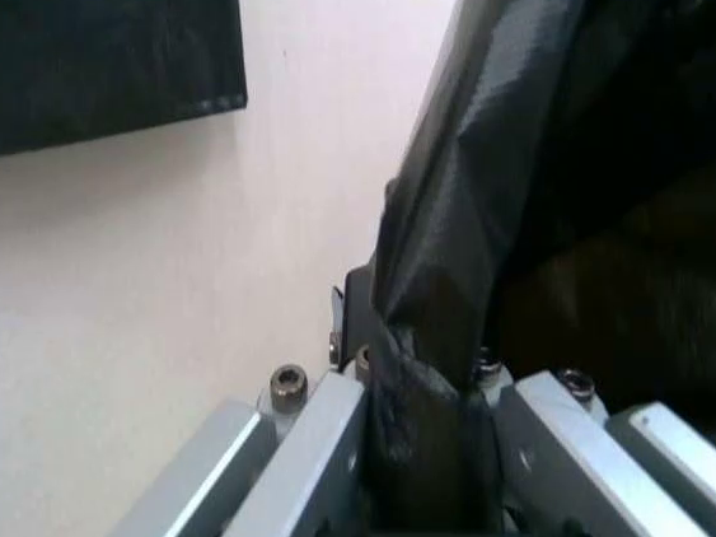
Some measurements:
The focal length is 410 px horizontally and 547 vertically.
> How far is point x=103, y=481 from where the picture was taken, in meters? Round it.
about 0.42 m
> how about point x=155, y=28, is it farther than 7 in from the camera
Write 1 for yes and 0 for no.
1
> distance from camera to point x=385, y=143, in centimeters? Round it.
about 67 cm
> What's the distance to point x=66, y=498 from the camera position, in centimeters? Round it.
about 40 cm
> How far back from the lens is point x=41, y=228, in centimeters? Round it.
about 34 cm
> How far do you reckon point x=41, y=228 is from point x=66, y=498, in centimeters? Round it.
about 20 cm
